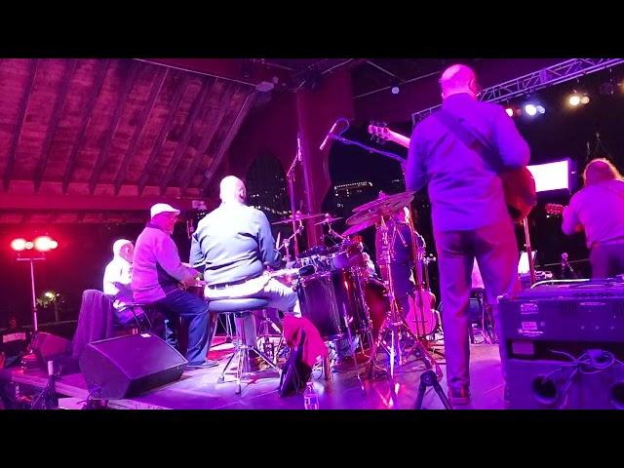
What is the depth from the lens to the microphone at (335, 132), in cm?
456.4
